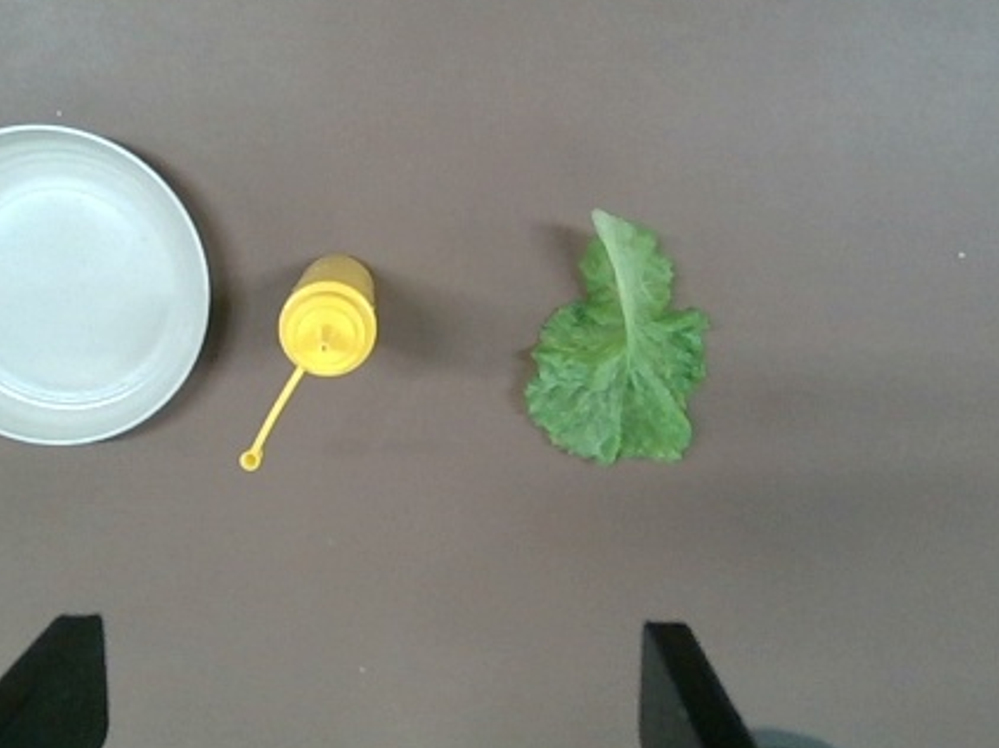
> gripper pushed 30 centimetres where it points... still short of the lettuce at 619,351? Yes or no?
yes
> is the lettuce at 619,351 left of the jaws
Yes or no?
no
